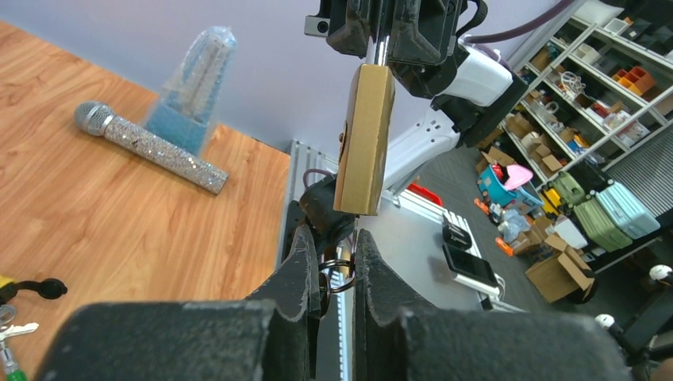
Question: Along the viewing direction, how far away is the spot at pixel <581, 246>?
Answer: 3.02 m

Question: Tell me how far into the scene the spot at pixel <621, 152> sits, measured from the camera.
Answer: 3.50 m

Question: Can you tell how far the spot at pixel <374, 219> is from the camera?
Answer: 0.78 m

Question: What is the Euclidean distance between the spot at pixel <516, 275> and the spot at pixel <607, 115>?
Answer: 2.18 m

Question: What's the straight distance from the spot at pixel <374, 219> over to the spot at pixel <304, 182>?
Answer: 0.19 m

Question: How far is the spot at pixel <223, 84> from where the picture was taken?
Answer: 0.55 m

Question: Taking depth into account, what's the distance between the spot at pixel <621, 152> and the spot at pixel <223, 84>?
Answer: 4.27 m

Question: Which is at less depth: the spot at pixel <304, 182> or the spot at pixel <607, 115>?
Answer: the spot at pixel <304, 182>

